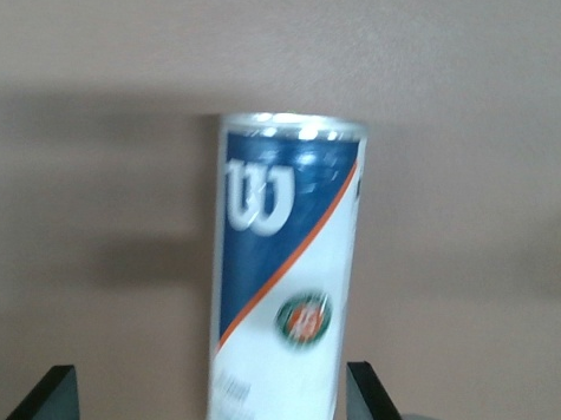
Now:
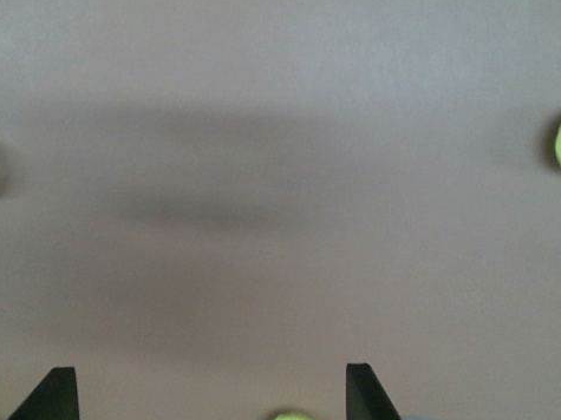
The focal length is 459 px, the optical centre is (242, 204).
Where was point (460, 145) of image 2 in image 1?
[477, 275]
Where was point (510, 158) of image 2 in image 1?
[551, 289]
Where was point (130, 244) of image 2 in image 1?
out of view
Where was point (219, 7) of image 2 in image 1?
[63, 72]
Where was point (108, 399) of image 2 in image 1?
out of view
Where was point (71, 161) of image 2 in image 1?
out of view
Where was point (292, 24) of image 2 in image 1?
[197, 97]
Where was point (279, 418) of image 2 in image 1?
out of view
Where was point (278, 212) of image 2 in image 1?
[199, 396]
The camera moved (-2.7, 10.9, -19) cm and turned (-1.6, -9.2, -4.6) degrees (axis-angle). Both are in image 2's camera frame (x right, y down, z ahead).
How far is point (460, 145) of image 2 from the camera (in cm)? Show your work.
In image 1: (477, 275)
Lens distortion: small
With the camera's turn undone = (477, 275) rotated by (1.6, 9.2, 4.6) degrees = (571, 292)
Shift in y = 292 - 145 = 147 px
Pixels from centre = 292 - 204 = 88 px
Depth = (focal length * move down - pixels from centre * move ahead) / shift = (459 * 10.9 - 88 * (-19)) / 147 = (5003.1 - (-1672)) / 147 = 6675.1 / 147 = 45.4 cm
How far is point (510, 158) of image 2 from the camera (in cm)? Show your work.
In image 1: (551, 289)
Lens distortion: small
With the camera's turn undone = (551, 289) rotated by (1.6, 9.2, 4.6) degrees = (661, 317)
Shift in y = 317 - 158 = 159 px
Pixels from centre = 317 - 204 = 113 px
Depth = (focal length * move down - pixels from centre * move ahead) / shift = (459 * 10.9 - 113 * (-19)) / 159 = (5003.1 - (-2147)) / 159 = 7150.1 / 159 = 45.0 cm
